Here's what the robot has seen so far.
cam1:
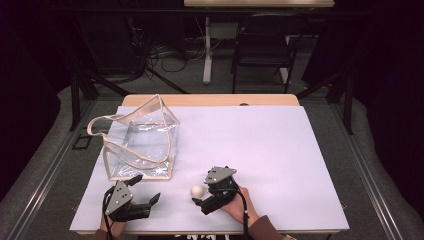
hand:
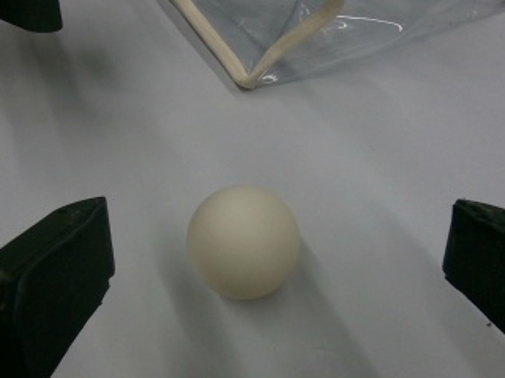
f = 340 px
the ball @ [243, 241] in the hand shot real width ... 3.7 centimeters.
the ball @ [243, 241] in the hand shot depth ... 10.7 centimeters.
